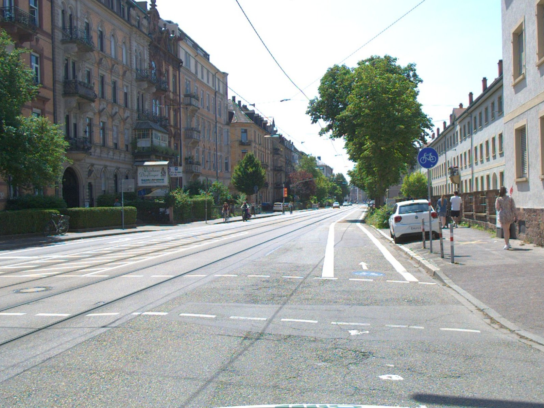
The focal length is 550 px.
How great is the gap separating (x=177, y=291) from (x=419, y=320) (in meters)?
4.53

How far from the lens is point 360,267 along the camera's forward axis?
43.6 ft

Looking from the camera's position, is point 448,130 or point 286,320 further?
point 448,130

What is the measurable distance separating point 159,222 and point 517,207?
1264 inches

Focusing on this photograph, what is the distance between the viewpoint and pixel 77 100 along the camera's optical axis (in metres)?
39.3

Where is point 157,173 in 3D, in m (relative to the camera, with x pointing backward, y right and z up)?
(-43.52, -9.03, 2.26)

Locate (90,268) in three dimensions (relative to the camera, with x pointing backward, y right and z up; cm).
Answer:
(-1449, -472, -160)

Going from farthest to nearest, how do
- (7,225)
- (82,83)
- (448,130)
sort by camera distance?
(448,130), (82,83), (7,225)

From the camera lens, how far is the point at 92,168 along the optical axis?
43233 millimetres

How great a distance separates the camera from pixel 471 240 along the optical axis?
704 inches

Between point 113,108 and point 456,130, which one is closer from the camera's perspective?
point 113,108

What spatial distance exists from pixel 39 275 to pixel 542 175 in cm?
1340

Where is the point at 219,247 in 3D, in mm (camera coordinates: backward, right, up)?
(-19748, -1862, -1463)

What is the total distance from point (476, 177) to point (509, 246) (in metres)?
43.2

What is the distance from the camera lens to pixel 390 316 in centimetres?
752

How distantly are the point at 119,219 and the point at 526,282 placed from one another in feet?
94.5

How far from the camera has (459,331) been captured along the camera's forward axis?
6.71 metres

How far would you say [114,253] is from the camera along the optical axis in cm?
1884

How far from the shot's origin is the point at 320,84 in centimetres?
4804

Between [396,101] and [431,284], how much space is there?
27924 millimetres

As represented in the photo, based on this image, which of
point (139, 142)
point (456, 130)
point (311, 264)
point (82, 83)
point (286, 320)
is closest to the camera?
point (286, 320)

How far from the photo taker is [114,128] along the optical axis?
4710cm

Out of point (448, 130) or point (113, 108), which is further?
point (448, 130)
